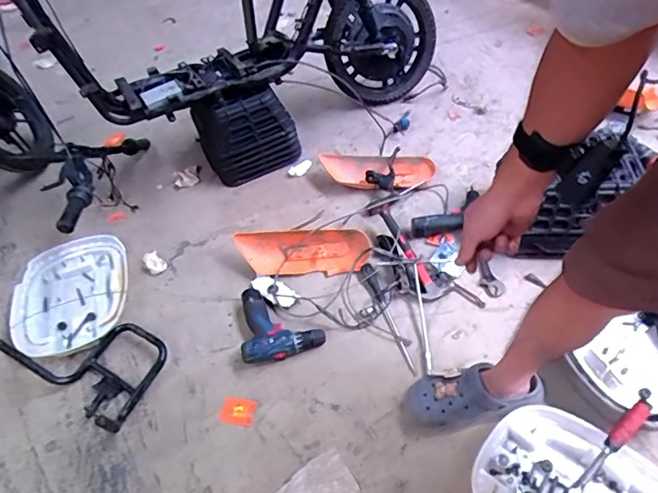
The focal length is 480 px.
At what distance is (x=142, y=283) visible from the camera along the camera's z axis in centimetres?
122.9

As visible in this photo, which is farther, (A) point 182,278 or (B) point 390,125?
(B) point 390,125

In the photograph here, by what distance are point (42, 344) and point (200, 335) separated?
0.356 meters

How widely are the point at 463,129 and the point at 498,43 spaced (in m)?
0.633

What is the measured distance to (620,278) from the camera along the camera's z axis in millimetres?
538

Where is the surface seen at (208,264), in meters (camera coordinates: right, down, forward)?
(-0.309, 0.046, 1.250)

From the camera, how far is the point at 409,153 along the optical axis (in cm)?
148.2

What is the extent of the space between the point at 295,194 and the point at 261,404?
66.3 centimetres

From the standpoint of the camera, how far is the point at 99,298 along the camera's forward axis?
3.864ft

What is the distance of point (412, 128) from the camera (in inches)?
62.55

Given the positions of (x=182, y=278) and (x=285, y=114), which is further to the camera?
(x=285, y=114)

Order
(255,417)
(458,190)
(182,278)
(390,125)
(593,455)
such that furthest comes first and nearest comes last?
1. (390,125)
2. (458,190)
3. (182,278)
4. (255,417)
5. (593,455)

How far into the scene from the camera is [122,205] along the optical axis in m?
1.429

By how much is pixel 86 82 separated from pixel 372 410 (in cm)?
95.1

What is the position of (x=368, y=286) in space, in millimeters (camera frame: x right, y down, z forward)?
(95, 95, 1141)

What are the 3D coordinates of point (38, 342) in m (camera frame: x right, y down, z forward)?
(-0.663, 0.220, 1.126)

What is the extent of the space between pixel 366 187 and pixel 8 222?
1.028 meters

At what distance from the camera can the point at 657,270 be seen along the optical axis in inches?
19.87

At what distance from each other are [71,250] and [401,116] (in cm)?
109.2

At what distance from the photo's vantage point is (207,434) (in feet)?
3.136

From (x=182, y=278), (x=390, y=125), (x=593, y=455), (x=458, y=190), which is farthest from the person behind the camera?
(x=390, y=125)

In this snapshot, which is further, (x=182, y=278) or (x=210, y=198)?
(x=210, y=198)

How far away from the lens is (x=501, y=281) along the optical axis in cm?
111.8
